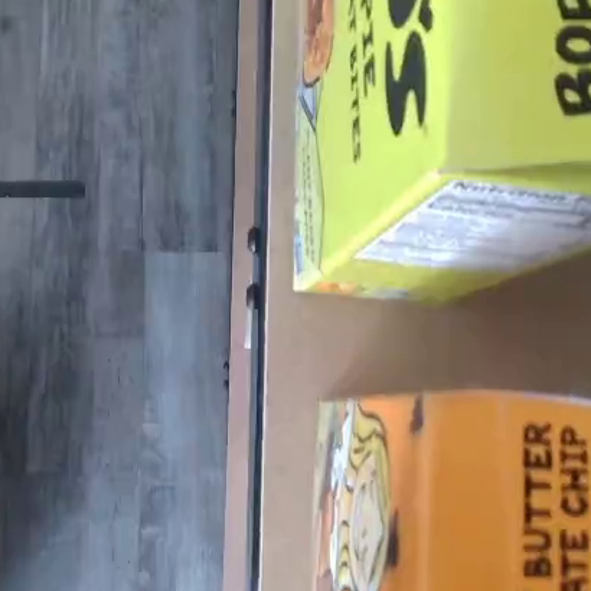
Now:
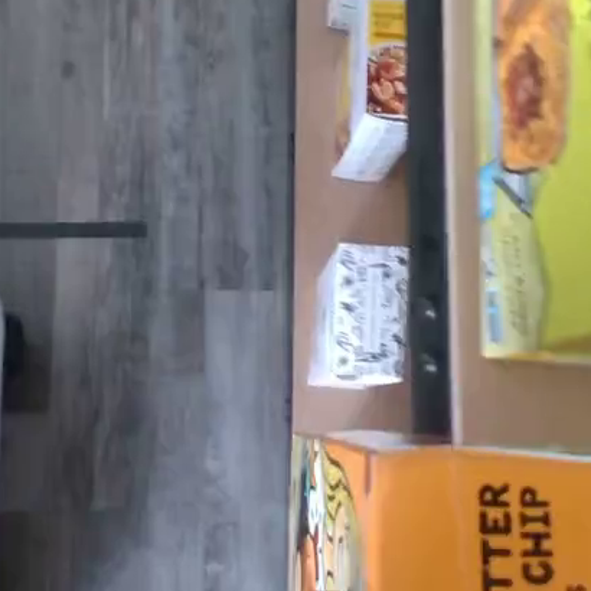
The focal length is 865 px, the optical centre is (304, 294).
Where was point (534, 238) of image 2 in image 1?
[317, 154]
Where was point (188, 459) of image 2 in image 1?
[125, 423]
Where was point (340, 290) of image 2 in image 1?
hidden
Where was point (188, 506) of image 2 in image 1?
[124, 471]
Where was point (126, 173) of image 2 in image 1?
[64, 131]
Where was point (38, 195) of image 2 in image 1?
out of view
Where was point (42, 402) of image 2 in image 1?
out of view
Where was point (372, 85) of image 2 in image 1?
hidden
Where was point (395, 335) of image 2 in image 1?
hidden
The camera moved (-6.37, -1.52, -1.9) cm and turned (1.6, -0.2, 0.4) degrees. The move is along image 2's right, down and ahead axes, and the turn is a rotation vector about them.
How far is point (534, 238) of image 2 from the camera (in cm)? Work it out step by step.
In image 1: (317, 154)
Lens distortion: small
With the camera's turn undone = (317, 154) rotated by (-1.6, 0.2, -0.4) degrees = (319, 179)
Parallax in x = 319 - 534 = -215 px
Pixels from centre = 319 - 304 = 15 px
Depth = (focal length × move right - pixels from centre × move ahead) / parallax = (865 × (-6.37) - 15 × (-1.9)) / (-215) = (-5510.05 - (-28.5)) / (-215) = -5481.55 / (-215) = 25.5 cm
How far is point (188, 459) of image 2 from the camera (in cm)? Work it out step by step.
In image 1: (125, 423)
Lens distortion: small
With the camera's turn undone = (125, 423) rotated by (-1.6, 0.2, -0.4) degrees = (128, 449)
Parallax in x = 128 - 188 = -60 px
Pixels from centre = 128 - 304 = -176 px
Depth = (focal length × move right - pixels from centre × move ahead) / parallax = (865 × (-6.37) - (-176) × (-1.9)) / (-60) = (-5510.05 - 334.4) / (-60) = -5844.45 / (-60) = 97.4 cm
